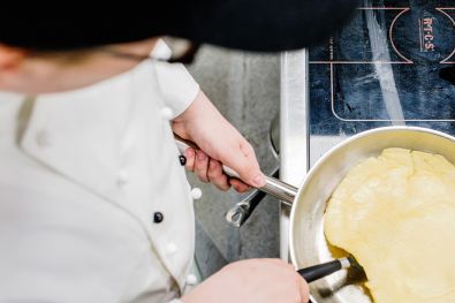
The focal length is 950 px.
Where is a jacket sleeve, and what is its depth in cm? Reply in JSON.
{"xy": [174, 82], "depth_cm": 124.5}
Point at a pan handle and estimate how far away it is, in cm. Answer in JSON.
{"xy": [266, 188], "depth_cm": 131.1}
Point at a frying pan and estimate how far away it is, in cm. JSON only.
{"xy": [349, 293], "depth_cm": 130.7}
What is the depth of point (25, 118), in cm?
97.7
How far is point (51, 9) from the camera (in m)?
0.79
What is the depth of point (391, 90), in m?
1.41
